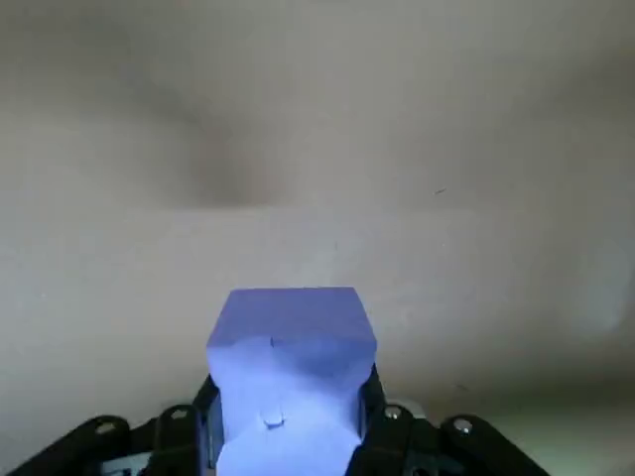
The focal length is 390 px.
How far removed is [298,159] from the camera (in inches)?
12.14

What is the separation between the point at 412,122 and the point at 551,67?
5.20 inches

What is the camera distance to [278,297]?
0.163 meters

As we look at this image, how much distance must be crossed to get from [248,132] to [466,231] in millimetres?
210

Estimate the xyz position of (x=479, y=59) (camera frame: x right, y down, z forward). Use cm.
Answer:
(13.3, -14.8, 31.5)

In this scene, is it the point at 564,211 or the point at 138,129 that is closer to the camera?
the point at 138,129

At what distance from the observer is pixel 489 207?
0.347 meters

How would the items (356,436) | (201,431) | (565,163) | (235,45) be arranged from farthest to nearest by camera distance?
(565,163) > (235,45) > (356,436) > (201,431)

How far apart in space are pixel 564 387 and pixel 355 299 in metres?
0.378

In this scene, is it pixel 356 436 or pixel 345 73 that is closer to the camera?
pixel 356 436

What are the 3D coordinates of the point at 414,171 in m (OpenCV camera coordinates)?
(0.081, -0.059, 0.327)

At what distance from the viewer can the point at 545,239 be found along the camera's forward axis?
36.4cm

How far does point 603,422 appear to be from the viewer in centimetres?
43.3

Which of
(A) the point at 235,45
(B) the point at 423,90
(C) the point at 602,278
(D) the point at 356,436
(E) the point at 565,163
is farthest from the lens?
(C) the point at 602,278

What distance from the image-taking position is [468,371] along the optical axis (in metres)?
0.385

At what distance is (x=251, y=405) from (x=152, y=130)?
232 mm

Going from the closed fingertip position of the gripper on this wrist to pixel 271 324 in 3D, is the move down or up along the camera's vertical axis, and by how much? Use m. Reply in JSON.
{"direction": "up", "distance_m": 0.024}

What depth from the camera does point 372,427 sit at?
10.1cm

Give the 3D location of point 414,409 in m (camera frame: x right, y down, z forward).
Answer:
(0.096, 0.170, 0.384)

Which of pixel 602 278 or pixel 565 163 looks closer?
pixel 565 163

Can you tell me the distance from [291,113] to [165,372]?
24.4 cm

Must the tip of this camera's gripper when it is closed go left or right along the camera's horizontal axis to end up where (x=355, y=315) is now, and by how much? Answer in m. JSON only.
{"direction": "right", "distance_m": 0.023}

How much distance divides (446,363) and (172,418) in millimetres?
327

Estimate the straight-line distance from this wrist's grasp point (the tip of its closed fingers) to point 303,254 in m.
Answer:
0.176

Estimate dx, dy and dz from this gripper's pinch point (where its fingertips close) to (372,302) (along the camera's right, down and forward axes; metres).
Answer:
(0.057, 0.003, 0.193)

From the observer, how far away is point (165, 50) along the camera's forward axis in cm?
27.5

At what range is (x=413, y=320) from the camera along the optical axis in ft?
1.183
